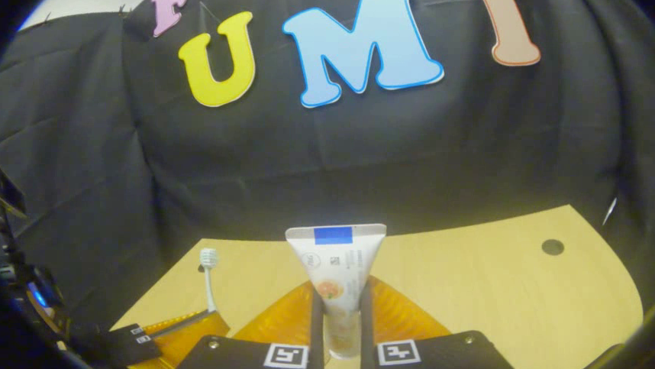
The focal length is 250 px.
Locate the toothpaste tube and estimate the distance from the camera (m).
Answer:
(336, 270), 0.127 m

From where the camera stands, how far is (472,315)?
0.288 metres

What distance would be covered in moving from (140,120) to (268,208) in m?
0.670

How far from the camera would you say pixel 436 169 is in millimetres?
550

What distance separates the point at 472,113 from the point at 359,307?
0.529 meters

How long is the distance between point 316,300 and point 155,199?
3.224ft

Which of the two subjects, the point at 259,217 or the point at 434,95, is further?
the point at 259,217

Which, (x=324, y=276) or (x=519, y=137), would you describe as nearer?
(x=324, y=276)

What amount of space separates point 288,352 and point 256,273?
1.708 ft

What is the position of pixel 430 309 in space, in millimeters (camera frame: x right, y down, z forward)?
(169, 239, 335)

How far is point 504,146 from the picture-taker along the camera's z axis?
46.7 centimetres

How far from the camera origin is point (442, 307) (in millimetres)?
329

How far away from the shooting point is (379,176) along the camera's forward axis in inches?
24.01

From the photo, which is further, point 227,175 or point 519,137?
point 227,175

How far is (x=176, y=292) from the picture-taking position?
0.482m

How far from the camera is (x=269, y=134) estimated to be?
2.188 feet

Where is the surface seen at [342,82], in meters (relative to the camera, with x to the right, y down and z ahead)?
(0.034, -0.280, 0.551)

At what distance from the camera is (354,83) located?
53.8 cm

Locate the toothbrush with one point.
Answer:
(207, 276)
